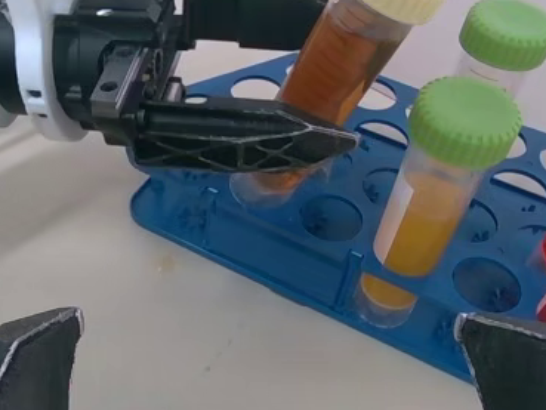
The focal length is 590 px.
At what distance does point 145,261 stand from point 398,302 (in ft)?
0.411

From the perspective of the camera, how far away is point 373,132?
304mm

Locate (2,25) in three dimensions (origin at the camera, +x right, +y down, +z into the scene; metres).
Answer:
(-0.098, -0.065, 0.210)

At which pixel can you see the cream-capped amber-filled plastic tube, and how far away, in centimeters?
[352, 51], 20.3 centimeters

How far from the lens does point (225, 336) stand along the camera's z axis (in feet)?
0.885

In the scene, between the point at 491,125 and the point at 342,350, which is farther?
the point at 342,350

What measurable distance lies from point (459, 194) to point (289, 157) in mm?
59

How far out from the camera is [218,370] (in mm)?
256

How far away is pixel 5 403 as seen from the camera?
64 millimetres

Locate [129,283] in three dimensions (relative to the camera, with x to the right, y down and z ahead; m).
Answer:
(-0.071, 0.039, 0.282)

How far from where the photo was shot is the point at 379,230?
0.240 m

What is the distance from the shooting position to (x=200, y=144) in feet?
0.668

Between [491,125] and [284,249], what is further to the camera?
[284,249]

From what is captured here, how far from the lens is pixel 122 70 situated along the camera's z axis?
196 mm

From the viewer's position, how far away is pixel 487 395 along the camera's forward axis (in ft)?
0.306

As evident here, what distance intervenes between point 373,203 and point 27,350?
208mm

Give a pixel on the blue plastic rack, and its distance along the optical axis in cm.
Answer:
(382, 273), 24.1 cm

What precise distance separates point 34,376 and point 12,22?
0.158 metres
